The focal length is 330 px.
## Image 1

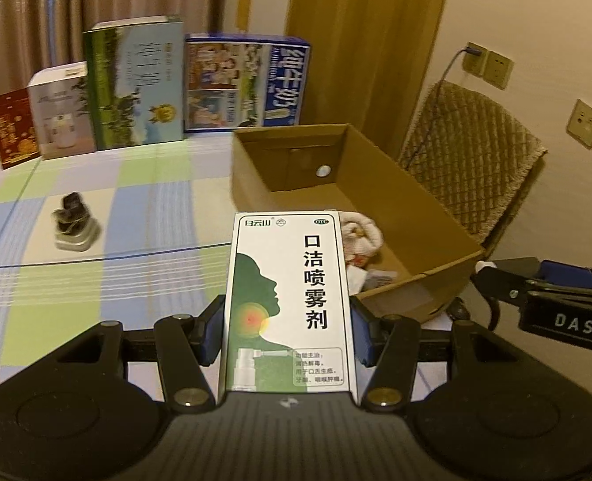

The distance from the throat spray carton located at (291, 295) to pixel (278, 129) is seventeen inches.
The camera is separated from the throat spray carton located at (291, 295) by five inches.
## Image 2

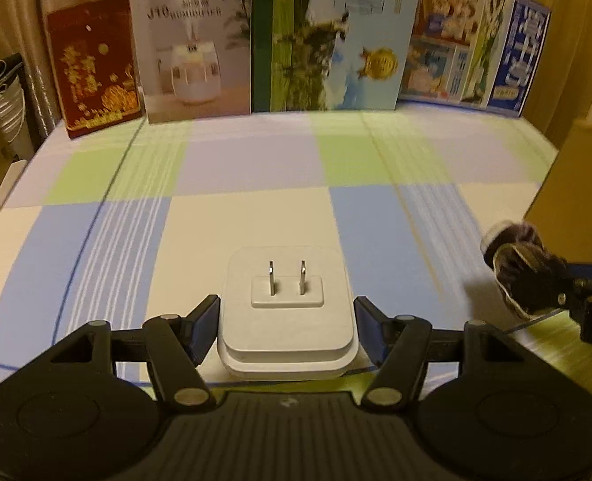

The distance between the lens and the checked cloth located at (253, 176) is twelve inches.
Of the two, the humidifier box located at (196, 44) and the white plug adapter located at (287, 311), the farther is the humidifier box.
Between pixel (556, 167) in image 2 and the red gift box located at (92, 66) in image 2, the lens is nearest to pixel (556, 167) in image 2.
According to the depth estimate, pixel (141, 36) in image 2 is eleven inches from the camera.
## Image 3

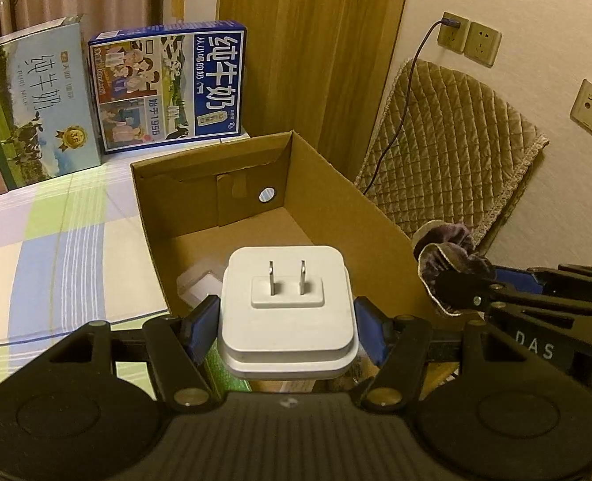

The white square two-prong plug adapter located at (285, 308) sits five inches from the camera.
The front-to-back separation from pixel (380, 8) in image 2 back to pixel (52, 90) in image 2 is twenty-six inches.
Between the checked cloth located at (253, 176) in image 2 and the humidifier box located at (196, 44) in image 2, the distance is seven inches.
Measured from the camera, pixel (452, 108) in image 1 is thirty-two inches away.
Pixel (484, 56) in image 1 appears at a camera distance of twenty-seven inches.
